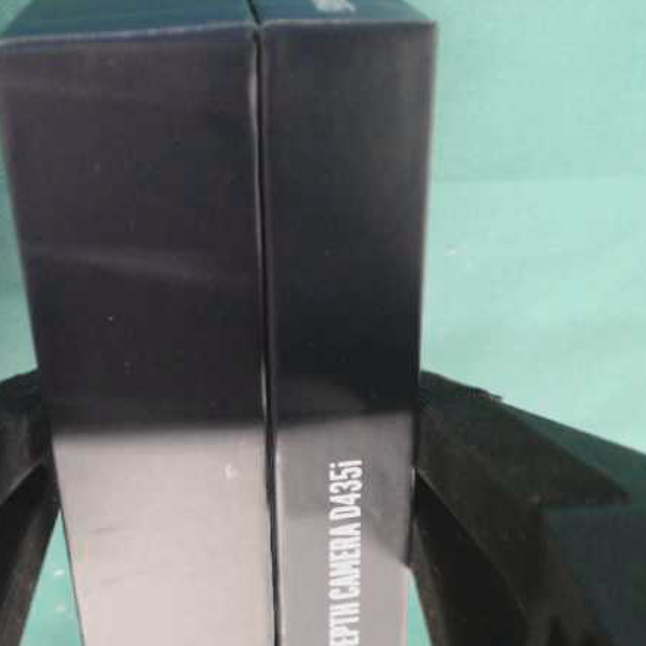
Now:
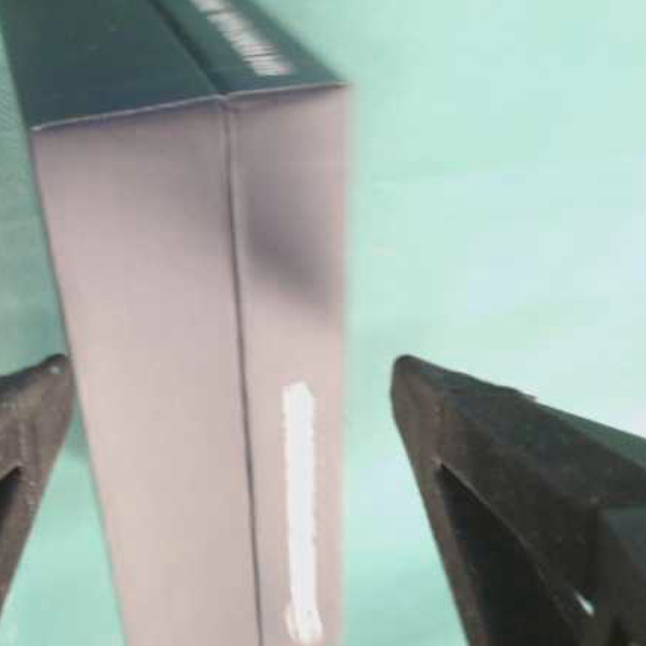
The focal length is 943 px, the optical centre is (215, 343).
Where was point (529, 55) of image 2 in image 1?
[614, 48]
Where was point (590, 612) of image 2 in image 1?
on the gripper
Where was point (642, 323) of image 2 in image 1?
out of view
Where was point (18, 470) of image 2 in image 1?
on the gripper
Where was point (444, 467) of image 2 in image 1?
on the gripper
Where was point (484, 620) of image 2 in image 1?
on the gripper
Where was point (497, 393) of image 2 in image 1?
on the gripper
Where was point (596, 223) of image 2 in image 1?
out of view
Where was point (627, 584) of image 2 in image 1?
on the gripper
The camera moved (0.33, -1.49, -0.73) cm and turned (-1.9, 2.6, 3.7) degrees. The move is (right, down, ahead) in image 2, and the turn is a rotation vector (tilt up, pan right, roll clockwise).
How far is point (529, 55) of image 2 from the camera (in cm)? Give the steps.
Same point in image 1: (614, 48)
Lens distortion: small
With the camera's turn undone = (614, 48) rotated by (1.9, -2.6, -3.7) degrees = (548, -5)
Disparity in y = -5 − 55 = -60 px
Pixels from centre = -5 − 343 = -348 px
Depth = (focal length × move down − pixels from centre × move ahead) / disparity = (943 × (-1.49) − (-348) × (-0.73)) / (-60) = (-1405.07 − 254.04) / (-60) = -1659.11 / (-60) = 27.7 cm
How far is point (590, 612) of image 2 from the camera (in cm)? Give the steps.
Same point in image 1: it moves with the camera, so can't triangulate
Estimated depth ≈ 8.9 cm
